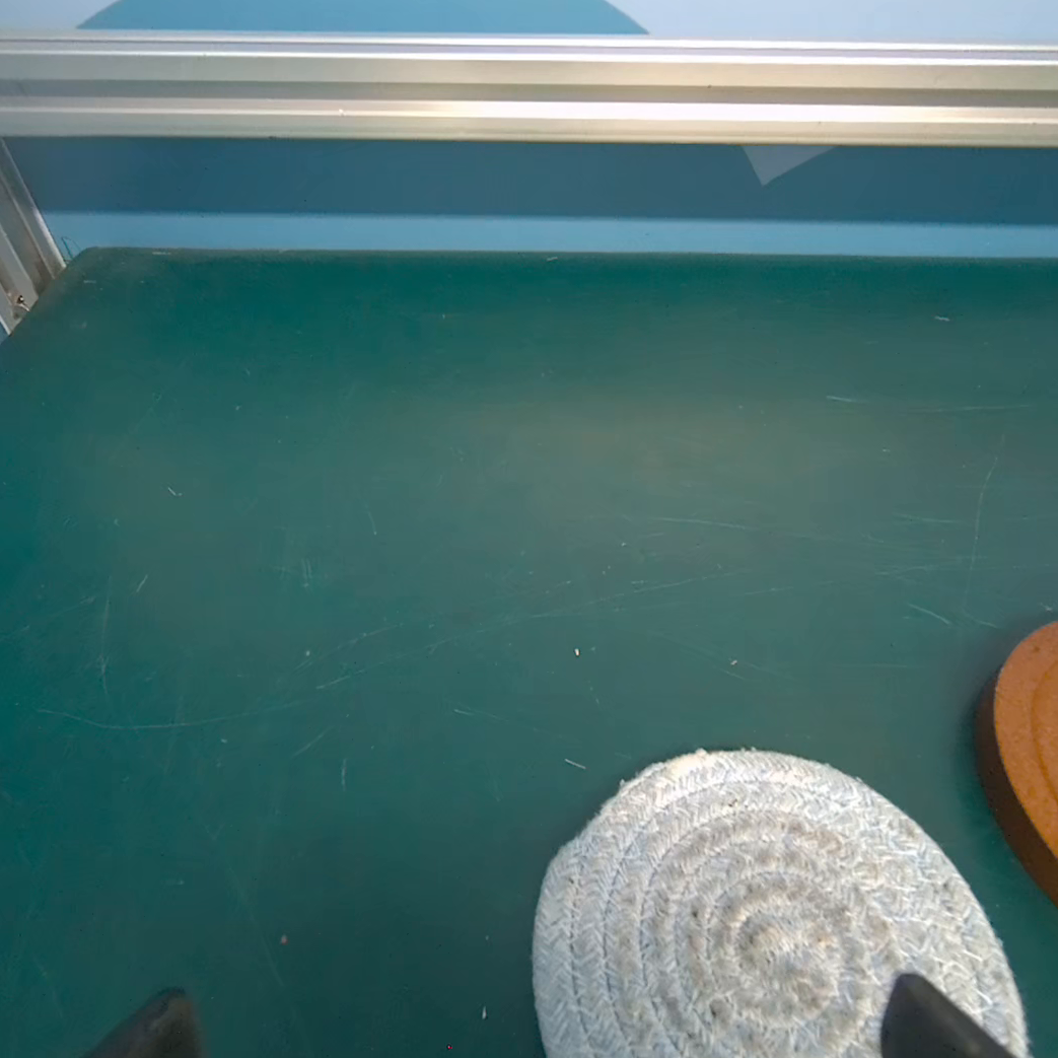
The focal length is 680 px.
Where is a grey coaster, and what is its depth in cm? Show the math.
Location: (743, 900)
Opposite edges: (534, 957), (1004, 957)
Span in pixels = 1004 - 534 = 470 px
Real span ≈ 10.8 cm
Depth = focal length × real span / span in pixels = 680 × 10.8 / 470 = 15.6 cm
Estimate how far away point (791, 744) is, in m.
0.19
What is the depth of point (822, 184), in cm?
35.2
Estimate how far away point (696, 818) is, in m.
0.18
